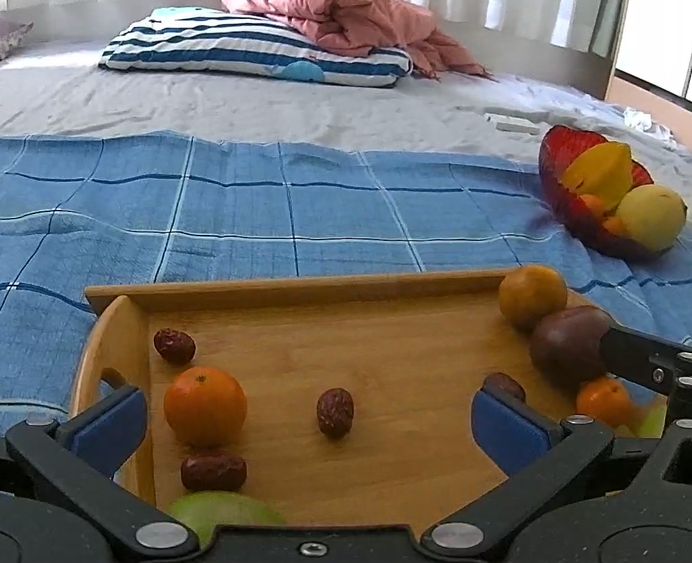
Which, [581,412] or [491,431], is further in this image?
[581,412]

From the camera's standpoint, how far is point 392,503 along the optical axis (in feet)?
0.768

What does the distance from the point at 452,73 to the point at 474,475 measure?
4.480 feet

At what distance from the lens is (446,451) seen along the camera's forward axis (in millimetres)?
266

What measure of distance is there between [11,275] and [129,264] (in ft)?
0.316

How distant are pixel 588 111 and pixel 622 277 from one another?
1019 mm

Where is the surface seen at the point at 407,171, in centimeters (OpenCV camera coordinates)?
(7.6, -13.4, 60.6)

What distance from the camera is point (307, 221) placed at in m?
0.471

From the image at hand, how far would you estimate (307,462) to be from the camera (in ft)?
0.814

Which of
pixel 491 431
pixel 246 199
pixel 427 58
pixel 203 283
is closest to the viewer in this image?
pixel 491 431

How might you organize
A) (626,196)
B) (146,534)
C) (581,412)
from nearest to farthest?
(146,534), (581,412), (626,196)

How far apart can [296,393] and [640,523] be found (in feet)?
0.790

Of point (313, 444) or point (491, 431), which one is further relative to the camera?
point (313, 444)

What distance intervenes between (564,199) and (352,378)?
0.379 meters

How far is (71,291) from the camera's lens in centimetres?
32.3

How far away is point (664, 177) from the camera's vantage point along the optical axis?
0.850m

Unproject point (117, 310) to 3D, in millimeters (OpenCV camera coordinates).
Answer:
(-139, 19, 286)

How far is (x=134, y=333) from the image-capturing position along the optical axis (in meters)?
0.290

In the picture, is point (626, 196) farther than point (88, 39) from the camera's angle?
No

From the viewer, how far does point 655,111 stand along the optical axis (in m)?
1.346

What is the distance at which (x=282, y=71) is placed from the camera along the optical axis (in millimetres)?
1005

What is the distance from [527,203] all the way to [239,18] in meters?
0.851

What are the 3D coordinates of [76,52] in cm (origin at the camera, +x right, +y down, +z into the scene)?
(-74.2, -63.7, 114.9)
